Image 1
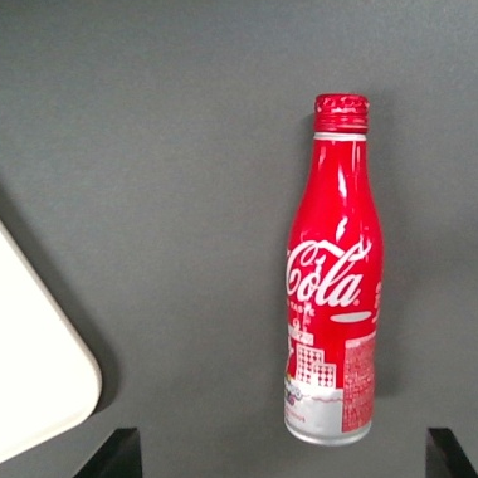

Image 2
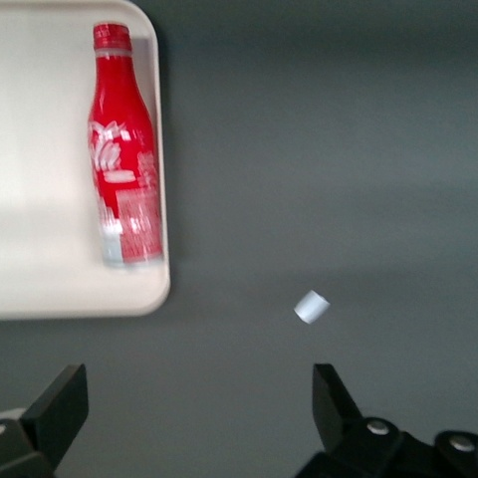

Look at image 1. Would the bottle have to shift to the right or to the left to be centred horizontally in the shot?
left

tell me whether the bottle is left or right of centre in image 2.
left

